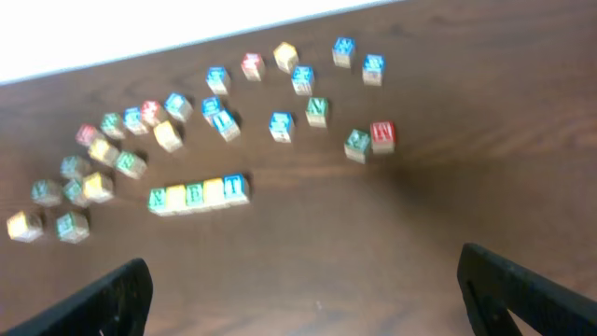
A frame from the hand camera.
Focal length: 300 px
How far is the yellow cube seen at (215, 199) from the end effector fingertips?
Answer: Distance is 364 millimeters.
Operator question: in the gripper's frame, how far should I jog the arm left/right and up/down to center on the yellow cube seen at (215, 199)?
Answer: Shift 119 millimeters left and 154 millimeters down.
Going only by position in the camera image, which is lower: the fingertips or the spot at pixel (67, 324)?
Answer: In the camera image, the spot at pixel (67, 324) appears lower than the fingertips.
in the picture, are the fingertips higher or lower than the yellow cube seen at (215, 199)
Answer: In the picture, the fingertips appear lower than the yellow cube seen at (215, 199).
